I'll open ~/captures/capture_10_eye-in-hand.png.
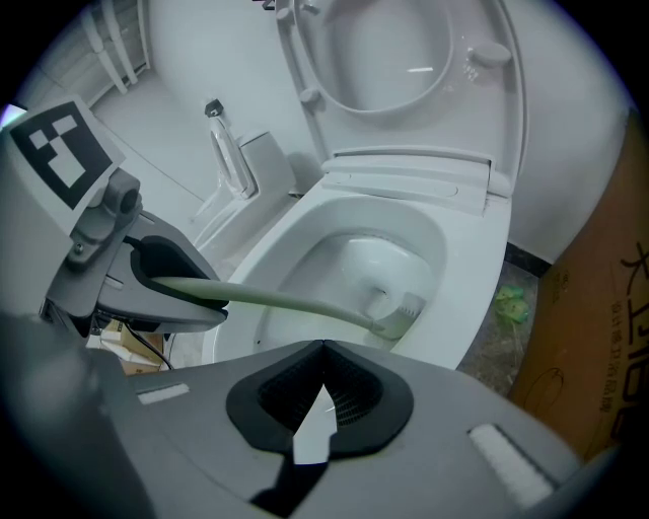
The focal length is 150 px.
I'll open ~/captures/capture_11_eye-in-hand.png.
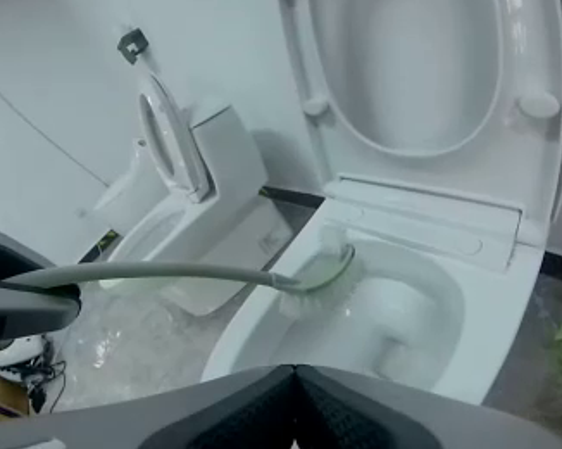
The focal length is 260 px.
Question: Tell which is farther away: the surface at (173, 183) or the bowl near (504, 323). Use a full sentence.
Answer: Between the bowl near (504, 323) and the surface at (173, 183), the one that lies farther from the camera is the surface at (173, 183).

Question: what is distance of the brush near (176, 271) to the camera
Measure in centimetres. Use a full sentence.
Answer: The scene depth at the brush near (176, 271) is 20cm.

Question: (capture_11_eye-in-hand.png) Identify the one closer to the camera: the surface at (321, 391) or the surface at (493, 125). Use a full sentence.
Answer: The surface at (321, 391) and the surface at (493, 125) differ in depth, and the closer of them is the surface at (321, 391).

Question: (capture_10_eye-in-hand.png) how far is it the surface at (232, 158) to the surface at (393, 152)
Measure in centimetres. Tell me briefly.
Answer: Straight-line distance, the surface at (232, 158) to the surface at (393, 152): 66cm.

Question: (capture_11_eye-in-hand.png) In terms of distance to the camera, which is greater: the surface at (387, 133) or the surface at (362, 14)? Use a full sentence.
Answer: In terms of distance to the camera, between the surface at (387, 133) and the surface at (362, 14) the larger belongs to the surface at (387, 133).

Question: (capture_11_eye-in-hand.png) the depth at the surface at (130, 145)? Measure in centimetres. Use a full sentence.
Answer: The distance between the lens and the surface at (130, 145) is 212cm.

